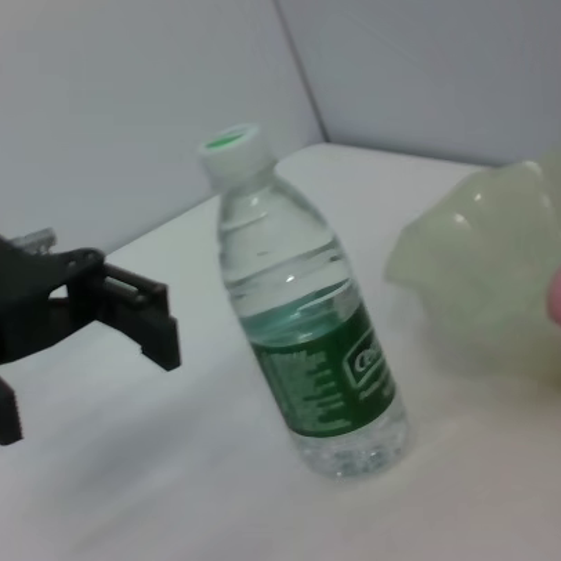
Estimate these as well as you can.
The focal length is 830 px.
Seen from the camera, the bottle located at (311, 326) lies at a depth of 15.2 inches.
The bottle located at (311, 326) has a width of 2.3 inches.
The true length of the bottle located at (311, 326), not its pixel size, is 7.2 inches.
